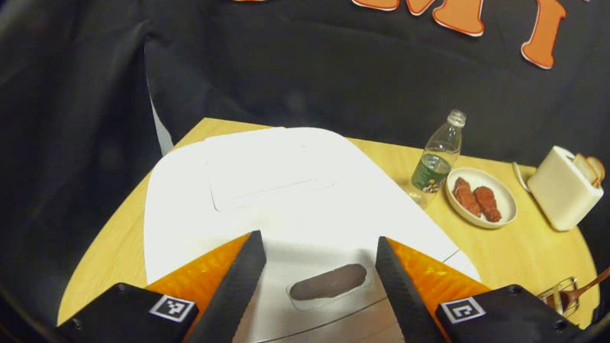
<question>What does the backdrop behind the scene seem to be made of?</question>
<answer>Black fabric</answer>
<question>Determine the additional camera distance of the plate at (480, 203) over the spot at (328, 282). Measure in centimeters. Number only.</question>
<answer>29</answer>
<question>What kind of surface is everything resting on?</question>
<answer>A light wooden tabletop</answer>
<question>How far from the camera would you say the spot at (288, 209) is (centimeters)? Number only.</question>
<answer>19</answer>
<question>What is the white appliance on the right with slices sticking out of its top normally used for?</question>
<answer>It is normally used for toasting slices of bread.</answer>
